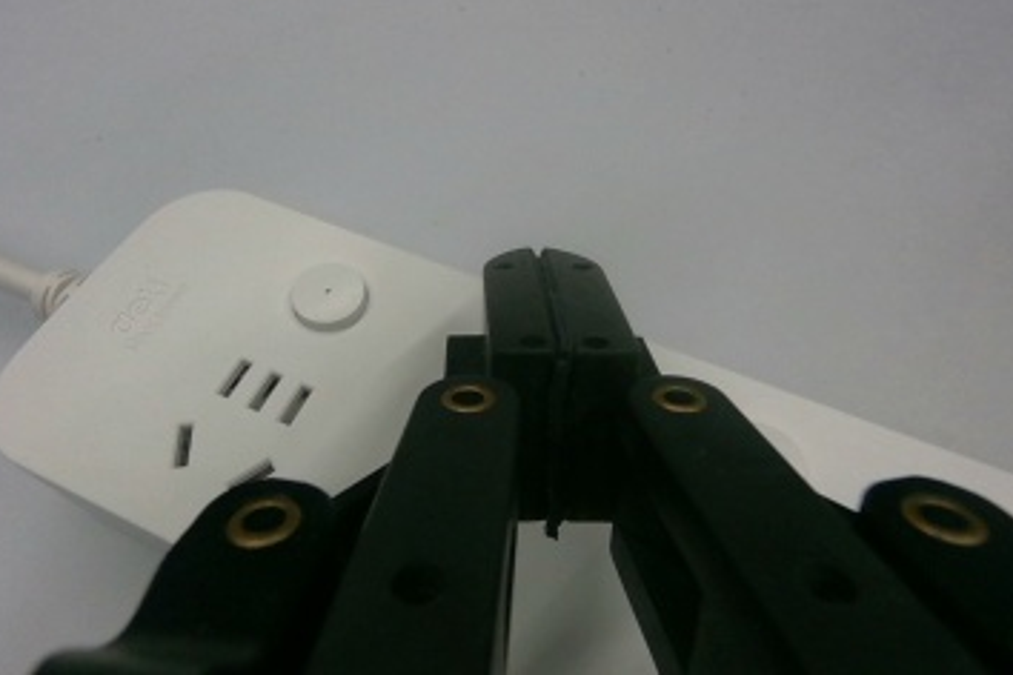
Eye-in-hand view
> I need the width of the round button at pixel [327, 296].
1.5 centimeters
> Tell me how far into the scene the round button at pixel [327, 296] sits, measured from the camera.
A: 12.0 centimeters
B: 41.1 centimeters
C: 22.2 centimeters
A
